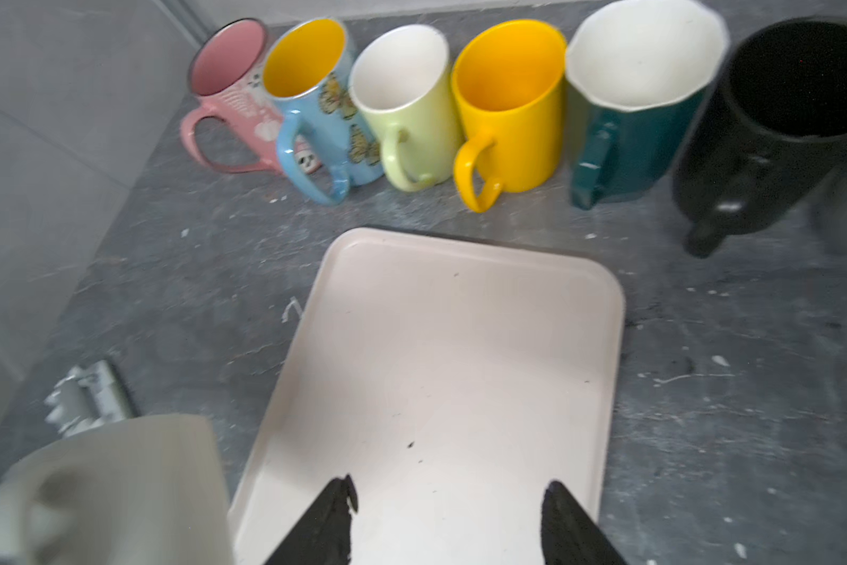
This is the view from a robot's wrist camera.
end effector to the pink mug at pixel 239,102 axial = 0.299 m
forward TCP travel left to the handle at pixel 480,142 = 0.213 m
TCP correction for the handle at pixel 480,142 = Right 0.029 m, up 0.062 m
fingertips → the black mug at pixel 812,83 = 0.314 m
L/R offset from the gripper to the pink mug at pixel 239,102 = Left 0.180 m
